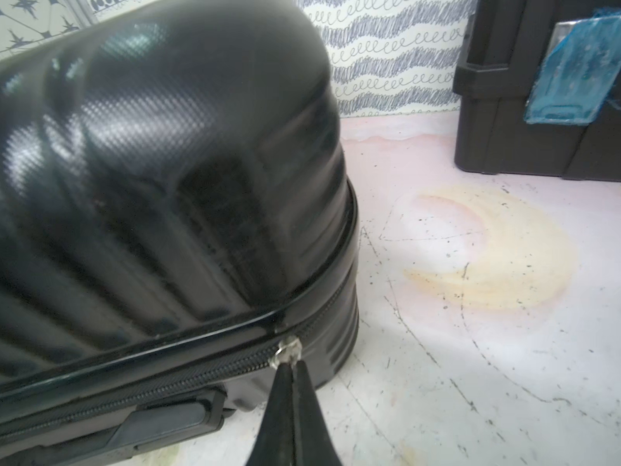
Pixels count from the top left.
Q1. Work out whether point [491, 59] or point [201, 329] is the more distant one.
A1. Point [491, 59].

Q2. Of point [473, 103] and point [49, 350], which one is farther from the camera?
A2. Point [473, 103].

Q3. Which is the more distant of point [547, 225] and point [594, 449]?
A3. Point [547, 225].

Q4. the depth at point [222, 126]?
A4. Approx. 0.058 m.

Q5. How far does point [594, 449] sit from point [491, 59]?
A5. Approx. 0.270 m.

